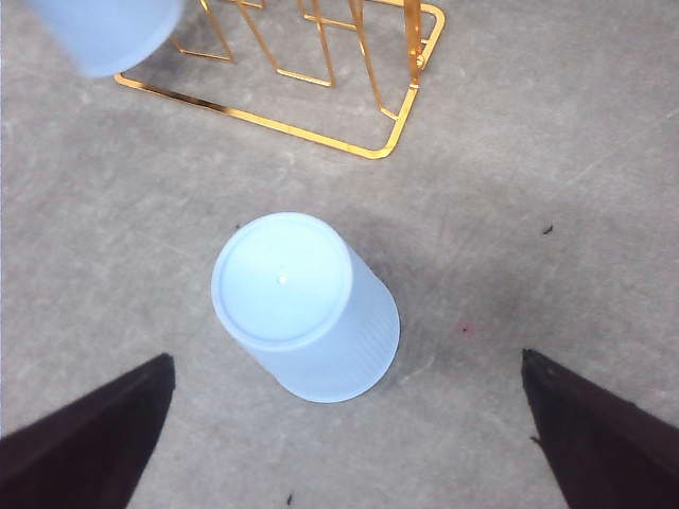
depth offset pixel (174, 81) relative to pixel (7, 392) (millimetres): 67
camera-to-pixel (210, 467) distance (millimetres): 270
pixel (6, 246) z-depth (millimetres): 338
